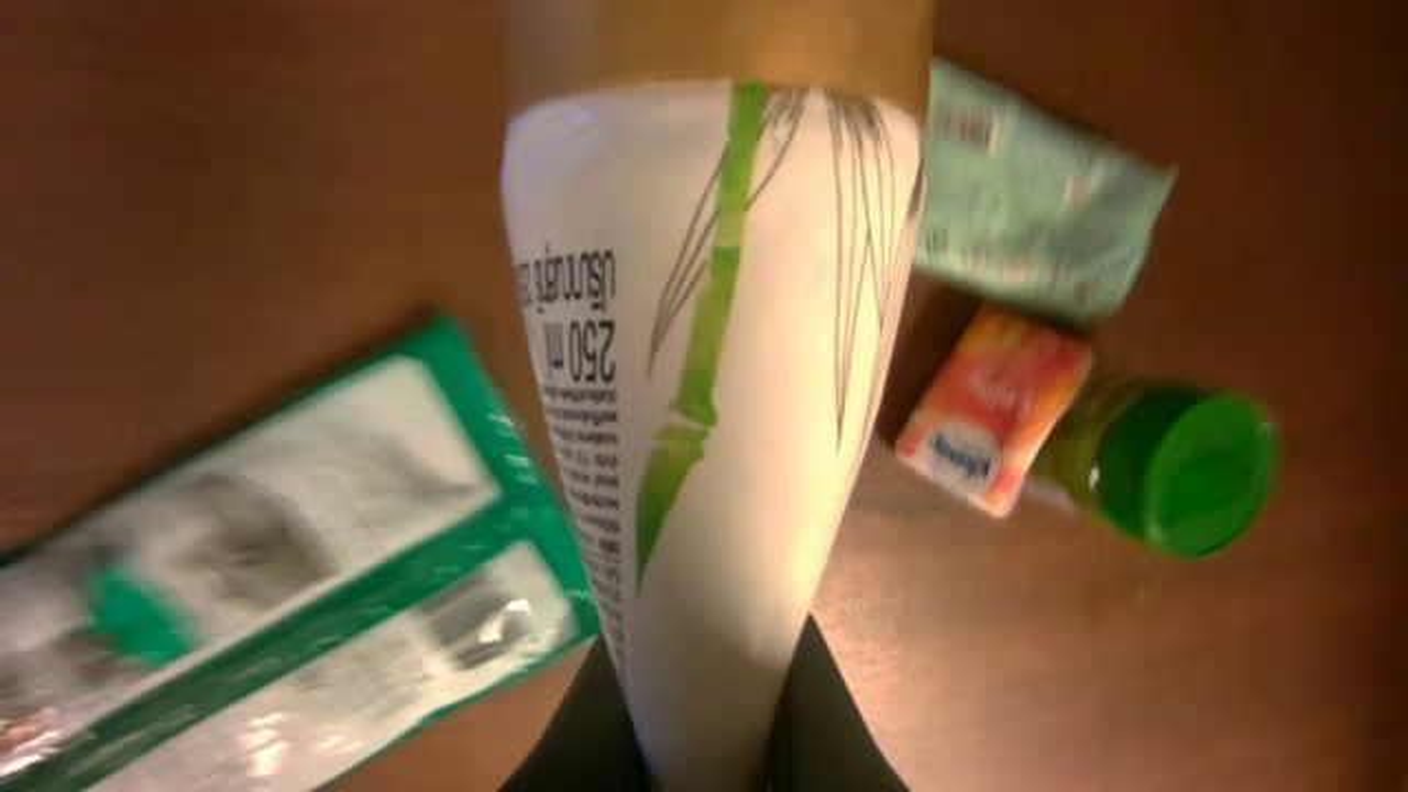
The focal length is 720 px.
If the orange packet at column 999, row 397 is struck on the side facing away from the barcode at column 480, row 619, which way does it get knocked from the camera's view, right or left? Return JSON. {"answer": "left"}
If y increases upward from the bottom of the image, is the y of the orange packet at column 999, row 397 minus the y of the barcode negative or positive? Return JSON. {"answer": "positive"}
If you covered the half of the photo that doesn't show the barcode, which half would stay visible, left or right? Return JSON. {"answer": "left"}
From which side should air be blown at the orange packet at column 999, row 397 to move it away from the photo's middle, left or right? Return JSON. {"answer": "left"}
